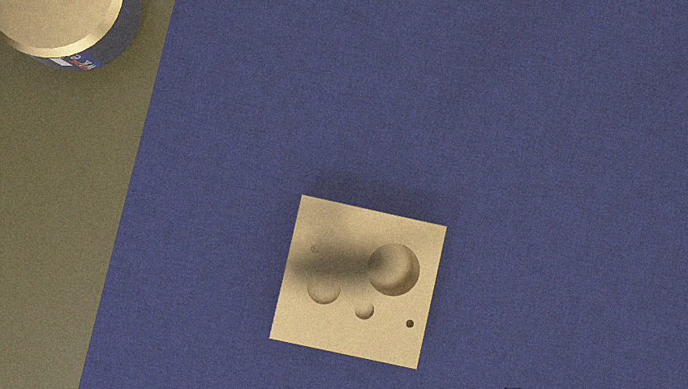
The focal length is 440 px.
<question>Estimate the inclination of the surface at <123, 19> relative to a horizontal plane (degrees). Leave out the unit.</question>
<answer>90</answer>
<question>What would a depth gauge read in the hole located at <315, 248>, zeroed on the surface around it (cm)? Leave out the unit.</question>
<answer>0.4</answer>
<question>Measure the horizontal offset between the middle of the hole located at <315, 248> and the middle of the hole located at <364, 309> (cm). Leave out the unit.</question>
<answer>4.8</answer>
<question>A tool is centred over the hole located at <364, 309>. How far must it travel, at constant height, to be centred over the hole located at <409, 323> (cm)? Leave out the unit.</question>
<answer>2.9</answer>
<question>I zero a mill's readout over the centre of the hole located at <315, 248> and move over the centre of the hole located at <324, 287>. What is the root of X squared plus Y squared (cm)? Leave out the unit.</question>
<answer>2.4</answer>
